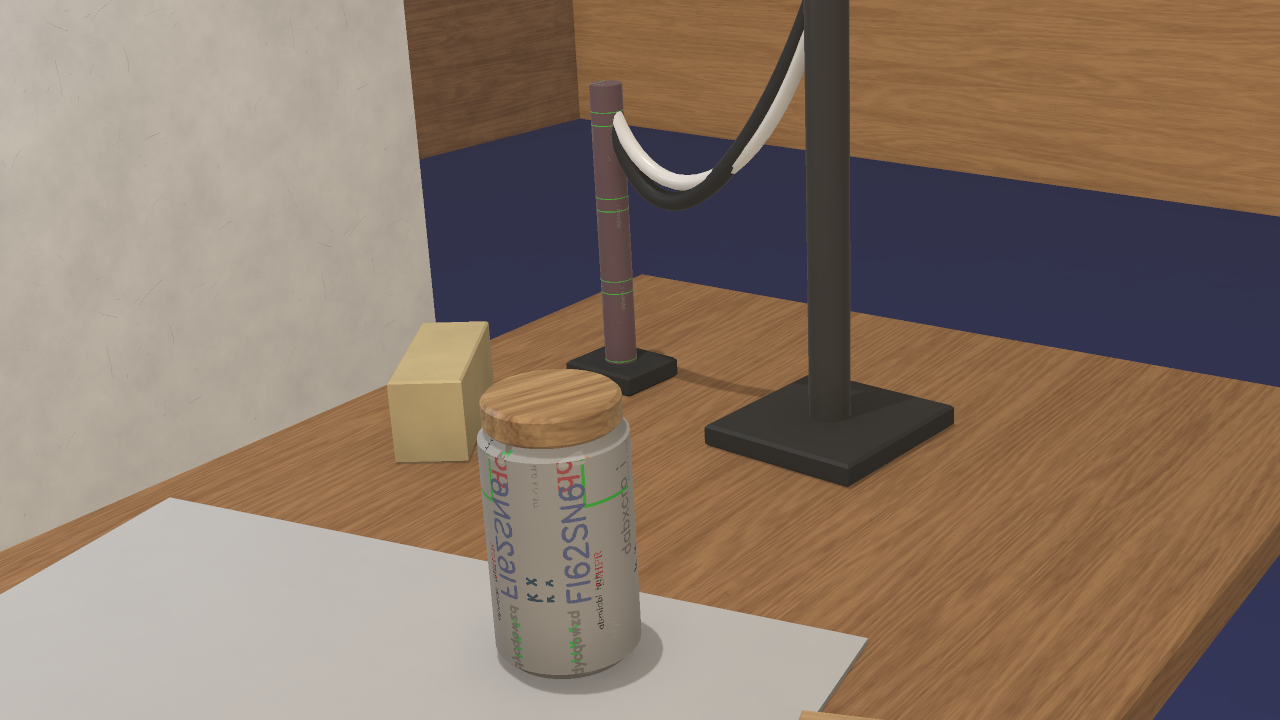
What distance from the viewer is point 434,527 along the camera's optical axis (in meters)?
0.900

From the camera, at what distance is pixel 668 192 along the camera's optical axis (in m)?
1.027

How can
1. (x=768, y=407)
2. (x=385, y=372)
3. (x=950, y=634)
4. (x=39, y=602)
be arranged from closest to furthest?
(x=950, y=634), (x=39, y=602), (x=768, y=407), (x=385, y=372)

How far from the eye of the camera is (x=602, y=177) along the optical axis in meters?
1.052

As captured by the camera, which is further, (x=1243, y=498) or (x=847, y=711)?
(x=1243, y=498)

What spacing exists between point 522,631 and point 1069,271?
9.628 ft

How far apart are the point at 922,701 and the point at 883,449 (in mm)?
257

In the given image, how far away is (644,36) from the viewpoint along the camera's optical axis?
5043 mm

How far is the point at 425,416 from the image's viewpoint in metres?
0.976

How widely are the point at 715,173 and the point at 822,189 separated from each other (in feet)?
0.289

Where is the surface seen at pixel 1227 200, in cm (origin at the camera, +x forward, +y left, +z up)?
(386.5, -146.5, 39.8)

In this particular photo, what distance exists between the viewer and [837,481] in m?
0.924

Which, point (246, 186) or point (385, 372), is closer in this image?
point (246, 186)

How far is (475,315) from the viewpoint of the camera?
11.075ft

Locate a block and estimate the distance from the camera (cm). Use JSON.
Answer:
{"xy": [440, 392], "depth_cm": 96.9}

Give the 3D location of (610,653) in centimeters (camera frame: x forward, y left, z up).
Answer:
(73.0, 1.4, -13.8)

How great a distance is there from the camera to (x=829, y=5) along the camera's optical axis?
2.918 feet

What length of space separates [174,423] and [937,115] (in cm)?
337.5
